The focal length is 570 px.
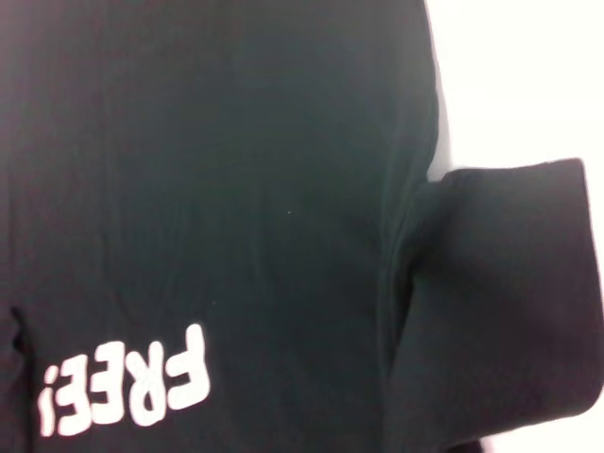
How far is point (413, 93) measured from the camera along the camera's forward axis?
0.299 meters

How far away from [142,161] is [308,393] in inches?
8.98

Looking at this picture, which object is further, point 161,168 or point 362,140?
point 161,168

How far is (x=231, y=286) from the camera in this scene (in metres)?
0.344

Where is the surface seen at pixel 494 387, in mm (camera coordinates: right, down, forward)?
(77, 66, 239)

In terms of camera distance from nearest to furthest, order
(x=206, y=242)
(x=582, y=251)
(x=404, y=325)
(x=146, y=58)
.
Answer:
(x=582, y=251), (x=404, y=325), (x=206, y=242), (x=146, y=58)

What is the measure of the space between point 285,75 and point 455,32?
11.1 cm

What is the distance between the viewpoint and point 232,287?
34.4 centimetres

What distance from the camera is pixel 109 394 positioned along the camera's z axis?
1.282ft

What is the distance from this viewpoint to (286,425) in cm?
29.8

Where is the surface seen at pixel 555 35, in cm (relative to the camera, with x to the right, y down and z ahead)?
(11.2, -8.7, 26.2)

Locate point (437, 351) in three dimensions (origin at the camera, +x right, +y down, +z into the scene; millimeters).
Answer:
(58, 55, 256)

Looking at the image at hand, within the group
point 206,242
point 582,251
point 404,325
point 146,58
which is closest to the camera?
point 582,251

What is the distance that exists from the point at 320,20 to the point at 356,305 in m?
0.180

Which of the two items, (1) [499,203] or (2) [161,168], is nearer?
(1) [499,203]

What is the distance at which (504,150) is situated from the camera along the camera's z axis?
26.3 cm

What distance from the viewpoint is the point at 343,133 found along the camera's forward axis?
32.1cm

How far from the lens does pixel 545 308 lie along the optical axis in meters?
0.235

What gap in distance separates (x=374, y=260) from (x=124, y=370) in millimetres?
201

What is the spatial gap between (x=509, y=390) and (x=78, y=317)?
0.321 meters

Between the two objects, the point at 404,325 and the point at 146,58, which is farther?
the point at 146,58

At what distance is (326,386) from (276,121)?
16.3 cm

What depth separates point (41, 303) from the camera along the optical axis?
467 millimetres
